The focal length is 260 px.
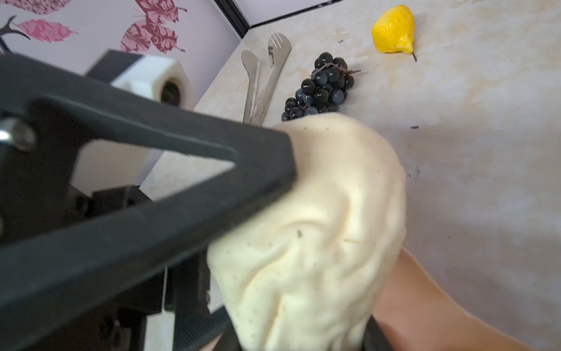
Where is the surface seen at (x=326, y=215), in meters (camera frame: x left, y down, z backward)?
(-0.012, 0.010, -0.067)

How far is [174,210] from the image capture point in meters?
0.062

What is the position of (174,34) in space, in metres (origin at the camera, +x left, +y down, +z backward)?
(0.259, -0.325, -0.674)

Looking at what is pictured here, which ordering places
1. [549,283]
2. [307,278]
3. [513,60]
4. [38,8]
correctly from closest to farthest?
1. [307,278]
2. [549,283]
3. [513,60]
4. [38,8]

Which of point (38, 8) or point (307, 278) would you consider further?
point (38, 8)

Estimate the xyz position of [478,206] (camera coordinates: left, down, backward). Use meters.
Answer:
(-0.165, 0.024, -0.207)

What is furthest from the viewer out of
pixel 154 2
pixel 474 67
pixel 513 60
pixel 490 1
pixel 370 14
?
pixel 154 2

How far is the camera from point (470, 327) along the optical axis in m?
0.137

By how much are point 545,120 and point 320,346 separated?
27.2 centimetres

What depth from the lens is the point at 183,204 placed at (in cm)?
6.3

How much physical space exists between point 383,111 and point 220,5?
0.613 metres

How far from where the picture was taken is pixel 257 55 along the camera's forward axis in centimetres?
61.4

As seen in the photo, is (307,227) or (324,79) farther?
(324,79)

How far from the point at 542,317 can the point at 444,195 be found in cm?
10.0

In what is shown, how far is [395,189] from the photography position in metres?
0.073

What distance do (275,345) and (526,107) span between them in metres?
0.290

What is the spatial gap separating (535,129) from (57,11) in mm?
756

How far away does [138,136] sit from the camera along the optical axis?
2.87 inches

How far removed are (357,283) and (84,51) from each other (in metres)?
0.697

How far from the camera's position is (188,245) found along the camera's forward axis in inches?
2.45

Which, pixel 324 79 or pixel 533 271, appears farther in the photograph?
pixel 324 79

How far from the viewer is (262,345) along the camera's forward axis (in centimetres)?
7.3

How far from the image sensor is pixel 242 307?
7.2 cm
